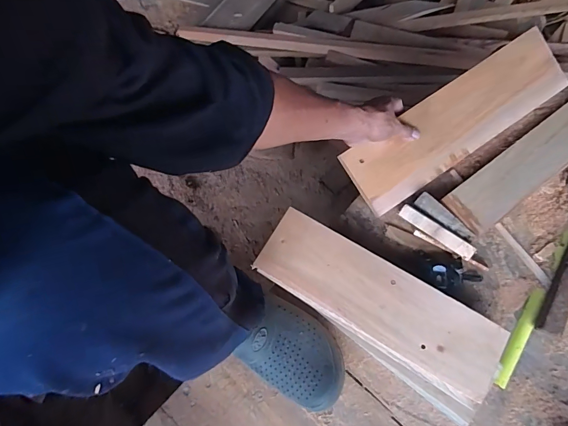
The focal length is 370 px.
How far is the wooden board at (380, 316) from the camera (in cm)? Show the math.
Opposite edges: (269, 238), (495, 372)
Real size ≈ 36.3 cm
Apparent size = √((495 − 269)² + (372 − 238)²) = 263 px
Distance from the camera = focal length × real size / apparent size = 370 × 36.3 / 263 = 51.1 cm
